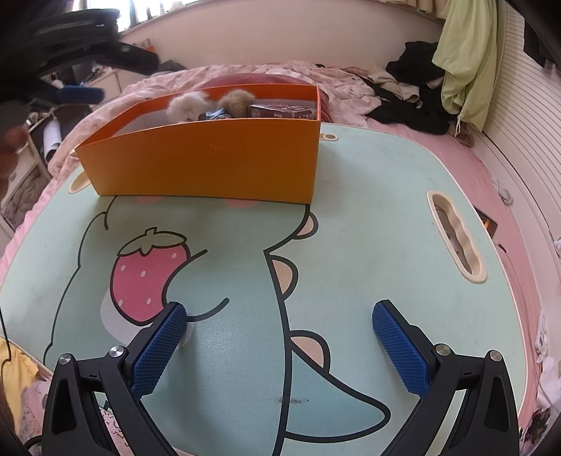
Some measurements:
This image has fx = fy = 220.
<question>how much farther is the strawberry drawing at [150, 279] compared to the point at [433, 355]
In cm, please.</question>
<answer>7.1 cm.</answer>
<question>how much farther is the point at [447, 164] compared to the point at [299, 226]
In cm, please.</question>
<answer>37.3 cm.</answer>
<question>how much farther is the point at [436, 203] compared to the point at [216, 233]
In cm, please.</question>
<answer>3.1 cm.</answer>
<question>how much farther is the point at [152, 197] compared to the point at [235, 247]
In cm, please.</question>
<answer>3.9 cm.</answer>
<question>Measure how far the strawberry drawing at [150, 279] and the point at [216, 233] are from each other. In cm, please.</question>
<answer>5.7 cm.</answer>
